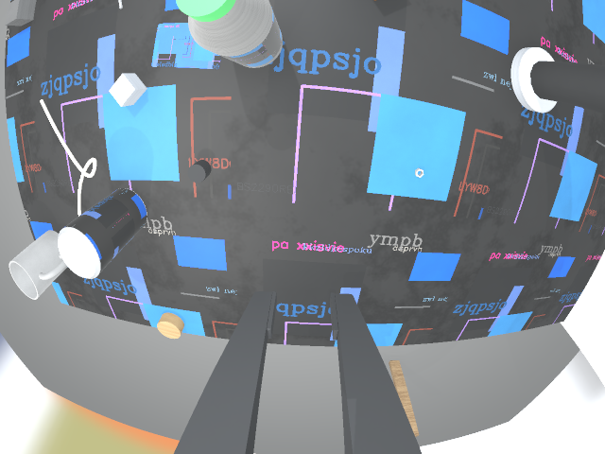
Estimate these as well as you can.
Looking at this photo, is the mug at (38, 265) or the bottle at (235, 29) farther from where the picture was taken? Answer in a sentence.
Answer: Between the mug at (38, 265) and the bottle at (235, 29), the more distant from the lens is the mug.
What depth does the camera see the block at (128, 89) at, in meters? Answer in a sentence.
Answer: From the viewpoint of this photo, the block at (128, 89) is 0.235 metres away.
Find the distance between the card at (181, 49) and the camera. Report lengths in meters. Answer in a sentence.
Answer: The card at (181, 49) appears at a camera distance of 0.241 metres.
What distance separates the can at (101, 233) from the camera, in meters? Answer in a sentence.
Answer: Looking through the camera, the can at (101, 233) is about 0.239 metres away.
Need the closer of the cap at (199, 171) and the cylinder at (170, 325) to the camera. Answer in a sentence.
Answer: For the cap at (199, 171) versus the cylinder at (170, 325), closer to the camera is the cap.
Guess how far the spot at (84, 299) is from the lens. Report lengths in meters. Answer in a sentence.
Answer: From the lens, the spot at (84, 299) is about 0.422 metres away.
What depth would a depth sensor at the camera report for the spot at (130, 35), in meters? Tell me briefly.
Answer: The camera depth at the spot at (130, 35) is 0.226 metres.
